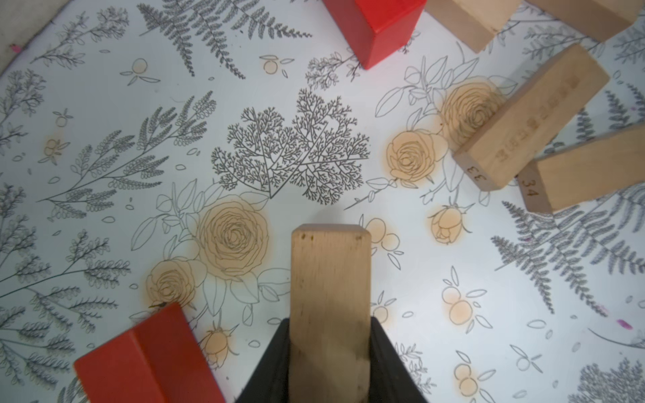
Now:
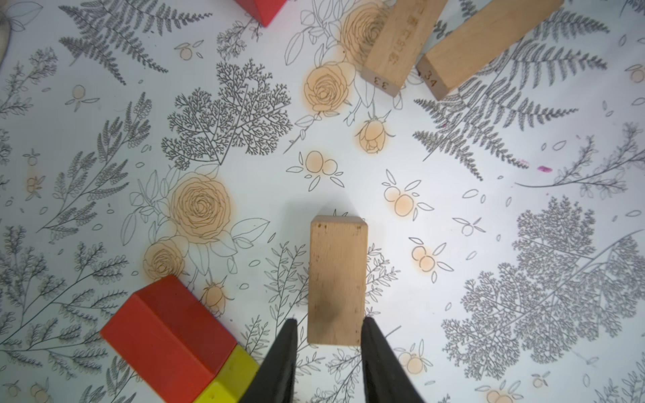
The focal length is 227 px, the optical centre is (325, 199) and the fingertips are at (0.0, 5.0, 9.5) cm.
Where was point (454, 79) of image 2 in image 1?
[561, 201]
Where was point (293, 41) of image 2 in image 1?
[390, 95]
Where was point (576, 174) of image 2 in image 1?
out of view
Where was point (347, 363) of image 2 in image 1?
out of view
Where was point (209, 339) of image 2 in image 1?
[195, 393]
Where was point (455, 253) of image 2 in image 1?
[503, 385]
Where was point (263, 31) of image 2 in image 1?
[362, 72]
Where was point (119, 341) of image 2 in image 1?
[93, 382]
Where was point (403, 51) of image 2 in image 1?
[514, 152]
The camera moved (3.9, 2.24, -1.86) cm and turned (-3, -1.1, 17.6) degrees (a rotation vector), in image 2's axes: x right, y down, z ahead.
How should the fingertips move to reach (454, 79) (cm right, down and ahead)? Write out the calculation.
In image 1: (561, 201)
Lens distortion: small
Corrected for the turn = (561, 201) rotated by (3, 1.1, -17.6) degrees = (560, 115)
Parallax in x = 560 − 454 = 106 px
Pixels from centre = 560 − 325 = 235 px
Depth = (focal length × move right − pixels from centre × move ahead) / parallax = (227 × 3.9 − 235 × (-1.86)) / 106 = (885.3 − (-437.1)) / 106 = 1322.4 / 106 = 12.5 cm
Right of the camera ≈ 7.1 cm
Down from the camera ≈ -6.2 cm
Offset = (right, down, depth) − fingertips = (7.1, -6.2, 12.5) − (0.0, 5.0, 9.5) = (7.1, -11.2, 3.0) cm
Would the fingertips close on that exact spot? no
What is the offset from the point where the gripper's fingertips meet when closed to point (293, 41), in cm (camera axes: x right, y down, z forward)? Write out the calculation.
In image 1: (390, 95)
Lens distortion: small
Corrected for the turn = (390, 95) rotated by (3, 1.1, -17.6) degrees = (359, 64)
Parallax in x = 359 − 293 = 66 px
Pixels from centre = 359 − 325 = 34 px
Depth = (focal length × move right − pixels from centre × move ahead) / parallax = (227 × 3.9 − 34 × (-1.86)) / 66 = (885.3 − (-63.24)) / 66 = 948.54 / 66 = 14.4 cm
Right of the camera ≈ -2.1 cm
Down from the camera ≈ -9.4 cm
Offset = (right, down, depth) − fingertips = (-2.1, -9.4, 14.4) − (0.0, 5.0, 9.5) = (-2.1, -14.4, 4.9) cm
Would the fingertips close on that exact spot? no
